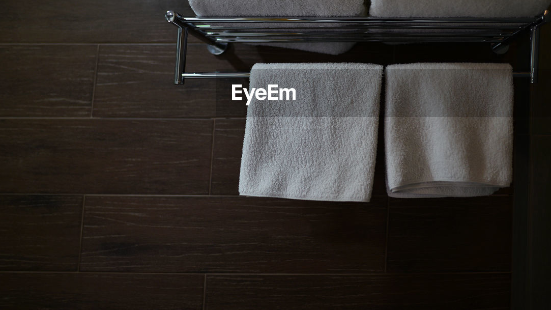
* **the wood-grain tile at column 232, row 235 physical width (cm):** 14.5
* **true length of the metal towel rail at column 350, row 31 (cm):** 64.3
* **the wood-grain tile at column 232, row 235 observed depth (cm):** 94.6
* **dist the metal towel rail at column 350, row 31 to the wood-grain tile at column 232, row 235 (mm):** 466
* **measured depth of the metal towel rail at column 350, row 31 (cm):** 83.0
